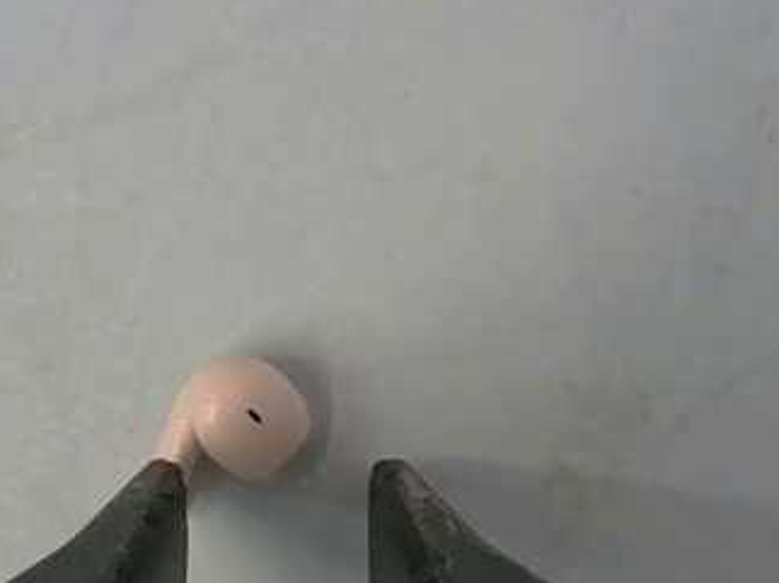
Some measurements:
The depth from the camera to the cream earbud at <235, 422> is 0.149 metres.
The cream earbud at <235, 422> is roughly 0.019 metres across.
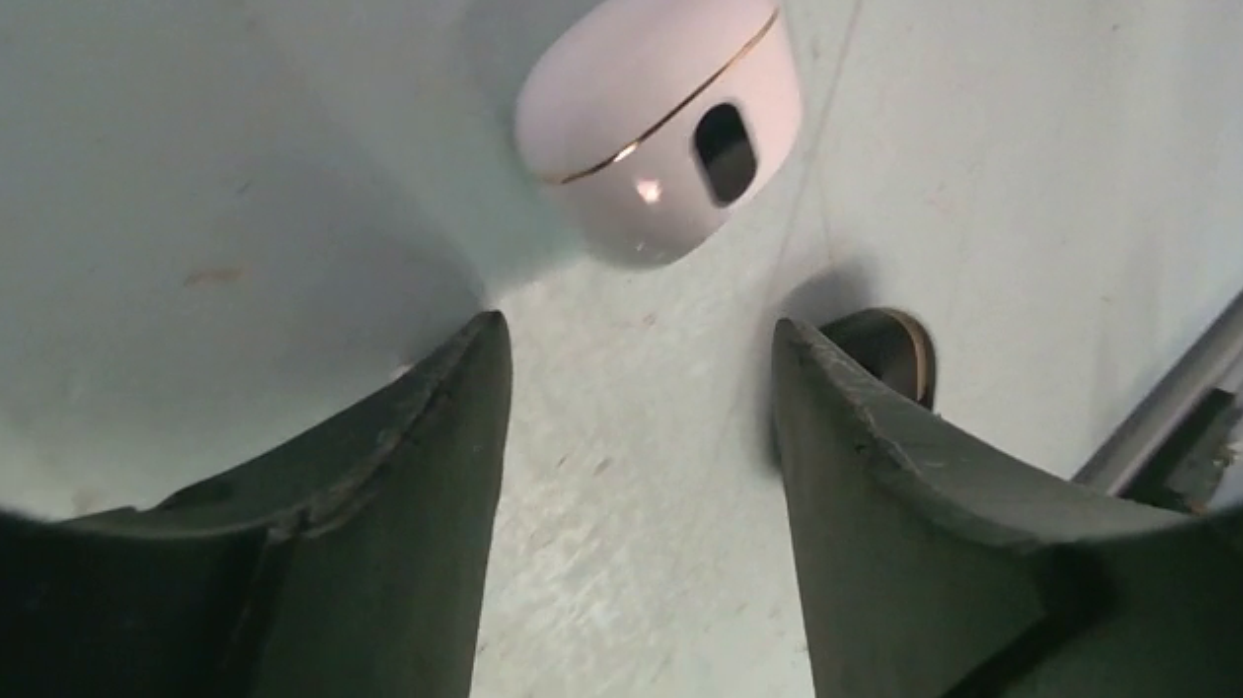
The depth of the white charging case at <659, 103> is 0.133 metres.
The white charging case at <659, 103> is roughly 0.049 metres across.
